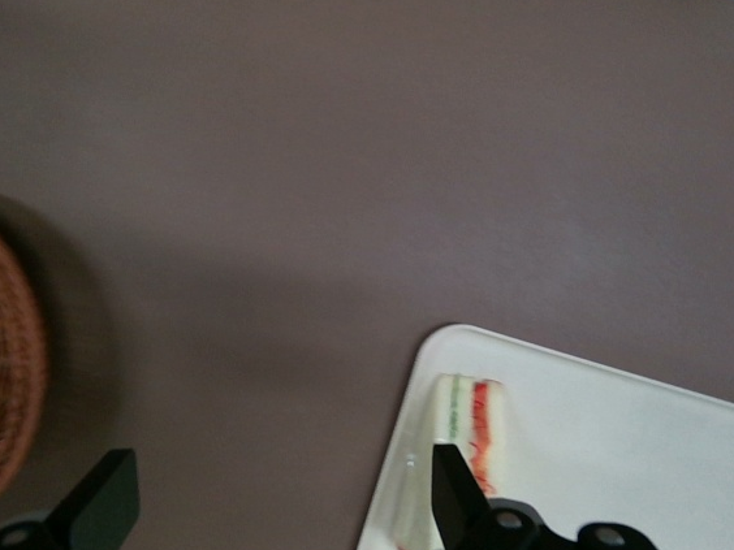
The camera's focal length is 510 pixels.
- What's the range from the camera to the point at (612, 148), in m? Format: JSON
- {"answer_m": 0.385}
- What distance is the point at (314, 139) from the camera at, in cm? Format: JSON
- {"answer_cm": 38.9}
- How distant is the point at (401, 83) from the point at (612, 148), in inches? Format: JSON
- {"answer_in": 6.6}
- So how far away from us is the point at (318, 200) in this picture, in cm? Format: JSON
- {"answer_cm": 39.0}
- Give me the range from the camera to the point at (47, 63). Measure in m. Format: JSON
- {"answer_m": 0.390}
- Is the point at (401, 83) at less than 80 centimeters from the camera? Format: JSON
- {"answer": true}
